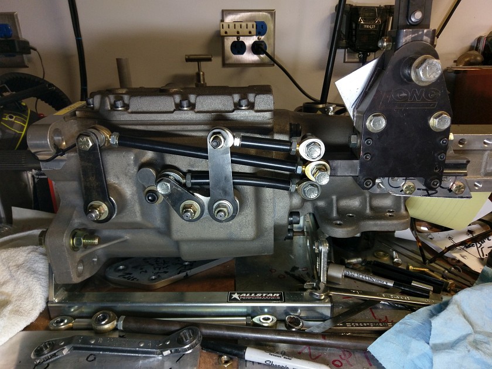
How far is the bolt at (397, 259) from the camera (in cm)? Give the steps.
Edge pixels: (395, 251), (396, 266)
Actual size across the line of sight ≈ 2.4 cm
Size in the image = √((396 − 395)² + (266 − 251)²) = 15 px
Focal length ≈ 370 px
Depth = focal length × actual size / size in the image = 370 × 2.4 / 15 = 59.2 cm
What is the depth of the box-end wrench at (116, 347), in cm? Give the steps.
Edge pixels: (31, 352), (200, 340)
Actual size across the line of sight ≈ 18.3 cm
Size in the image = √((200 − 31)² + (352 − 340)²) = 169 px
Depth = focal length × actual size / size in the image = 370 × 18.3 / 169 = 40.1 cm
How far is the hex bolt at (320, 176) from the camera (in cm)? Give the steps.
Edge pixels: (321, 166), (321, 184)
Actual size across the line of sight ≈ 2.0 cm
Size in the image = 184 − 166 = 18 px
Depth = focal length × actual size / size in the image = 370 × 2.0 / 18 = 41.1 cm
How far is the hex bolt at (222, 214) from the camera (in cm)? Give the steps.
Edge pixels: (214, 214), (230, 214)
Actual size across the line of sight ≈ 1.7 cm
Size in the image = 230 − 214 = 16 px
Depth = focal length × actual size / size in the image = 370 × 1.7 / 16 = 39.3 cm
